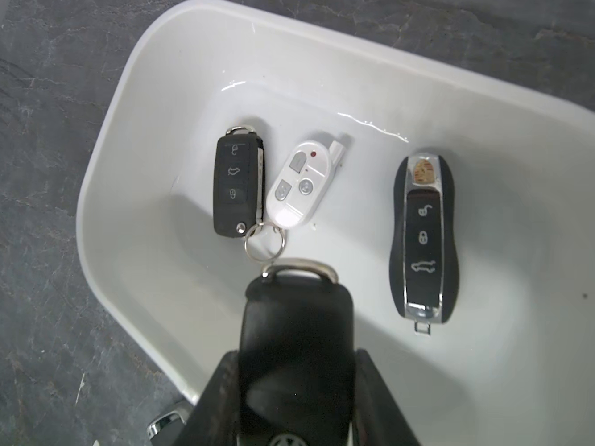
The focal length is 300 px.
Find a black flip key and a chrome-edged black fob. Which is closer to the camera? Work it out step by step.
Black flip key: pixel (237, 187), depth ~ 19.4 cm
Chrome-edged black fob: pixel (424, 241), depth ~ 14.6 cm
Compare the depths: 14.6 < 19.4
Answer: chrome-edged black fob
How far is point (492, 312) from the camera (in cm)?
15.0
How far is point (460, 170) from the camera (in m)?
0.16
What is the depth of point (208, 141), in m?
0.23
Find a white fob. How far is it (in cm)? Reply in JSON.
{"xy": [303, 185], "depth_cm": 18.2}
